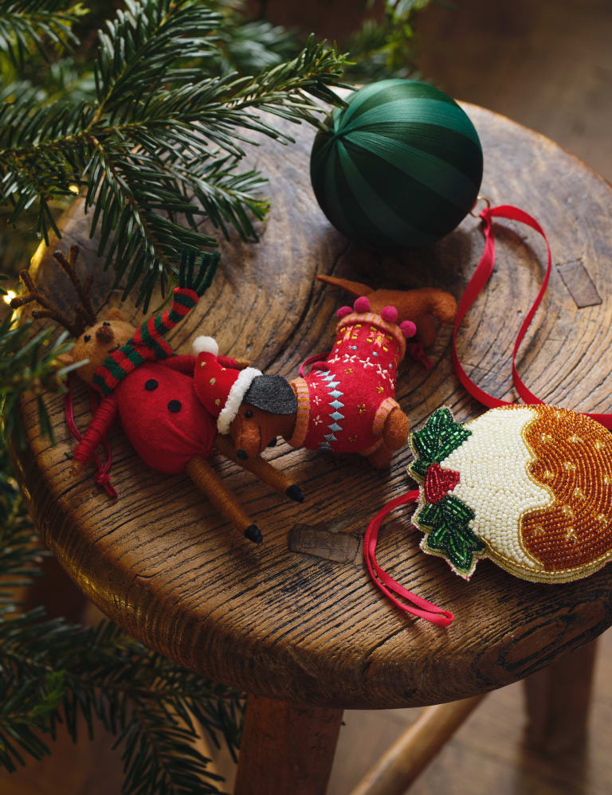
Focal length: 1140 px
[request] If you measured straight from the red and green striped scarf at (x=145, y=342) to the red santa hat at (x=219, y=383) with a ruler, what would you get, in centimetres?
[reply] 4.0
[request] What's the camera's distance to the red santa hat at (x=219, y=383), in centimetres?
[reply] 48.1
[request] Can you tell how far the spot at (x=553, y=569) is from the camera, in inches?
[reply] 18.3
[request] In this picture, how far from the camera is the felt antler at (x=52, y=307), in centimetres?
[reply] 51.9
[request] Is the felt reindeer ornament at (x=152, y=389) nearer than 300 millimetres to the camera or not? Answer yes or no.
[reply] No
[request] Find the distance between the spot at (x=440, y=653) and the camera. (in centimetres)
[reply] 46.2
